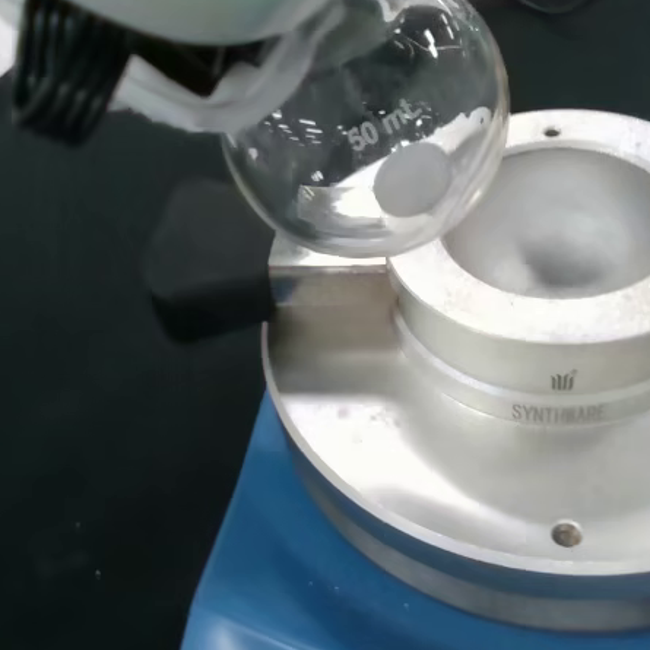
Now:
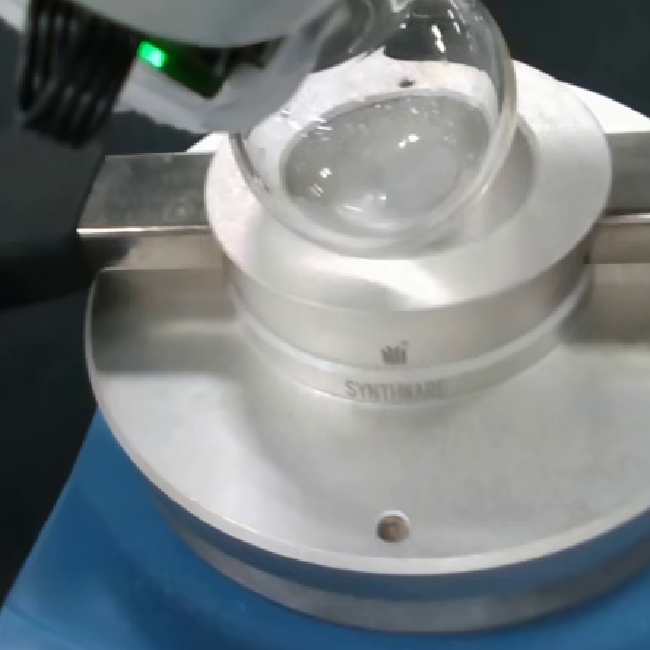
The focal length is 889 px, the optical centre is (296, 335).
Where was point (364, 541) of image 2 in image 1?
[541, 545]
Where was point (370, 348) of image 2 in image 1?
[541, 376]
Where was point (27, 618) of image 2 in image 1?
[216, 611]
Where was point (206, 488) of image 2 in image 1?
[391, 497]
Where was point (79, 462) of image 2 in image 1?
[243, 475]
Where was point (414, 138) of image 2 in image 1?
[580, 192]
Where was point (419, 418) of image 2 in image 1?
[579, 438]
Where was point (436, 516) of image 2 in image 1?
[603, 524]
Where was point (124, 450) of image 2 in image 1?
[313, 463]
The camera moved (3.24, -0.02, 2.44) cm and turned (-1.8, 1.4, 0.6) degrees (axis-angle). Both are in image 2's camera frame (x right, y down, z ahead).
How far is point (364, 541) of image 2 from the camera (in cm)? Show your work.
In image 1: (541, 545)
Lens distortion: small
With the camera's turn undone = (541, 545) rotated by (1.8, -1.4, -0.6) degrees = (518, 512)
Shift in x = 518 - 364 = 154 px
Pixels from centre = 518 - 296 = 222 px
Depth = (focal length * move right - pixels from centre * move ahead) / shift = (889 * 3.24 - 222 * 2.44) / 154 = (2880.36 - 541.68) / 154 = 2338.68 / 154 = 15.2 cm
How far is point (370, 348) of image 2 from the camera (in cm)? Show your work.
In image 1: (541, 376)
Lens distortion: small
With the camera's turn undone = (541, 376) rotated by (1.8, -1.4, -0.6) degrees = (518, 345)
Shift in x = 518 - 370 = 148 px
Pixels from centre = 518 - 296 = 222 px
Depth = (focal length * move right - pixels from centre * move ahead) / shift = (889 * 3.24 - 222 * 2.44) / 148 = (2880.36 - 541.68) / 148 = 2338.68 / 148 = 15.8 cm
